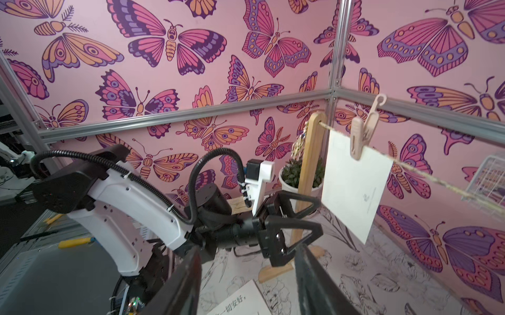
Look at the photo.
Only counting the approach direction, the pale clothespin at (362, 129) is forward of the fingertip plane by 14.2 cm.
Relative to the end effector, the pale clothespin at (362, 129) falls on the right.
